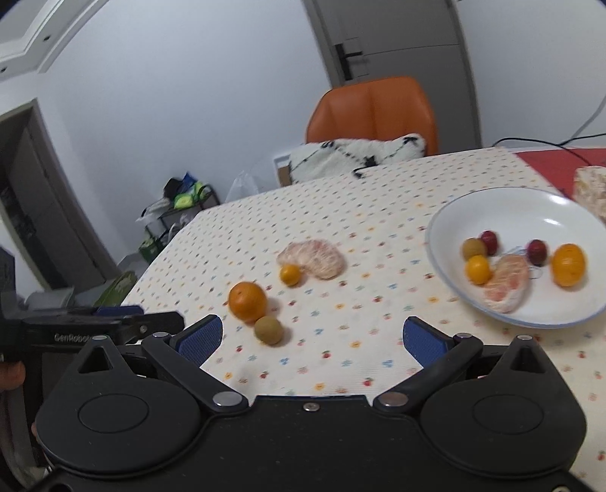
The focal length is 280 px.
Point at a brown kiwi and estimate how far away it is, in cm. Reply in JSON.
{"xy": [268, 330], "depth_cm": 24.3}
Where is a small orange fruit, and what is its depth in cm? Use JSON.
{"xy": [291, 274], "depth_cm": 30.6}
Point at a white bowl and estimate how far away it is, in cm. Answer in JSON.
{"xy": [530, 204], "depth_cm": 25.2}
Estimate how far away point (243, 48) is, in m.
1.374
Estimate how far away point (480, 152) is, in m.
0.464
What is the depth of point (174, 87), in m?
1.533
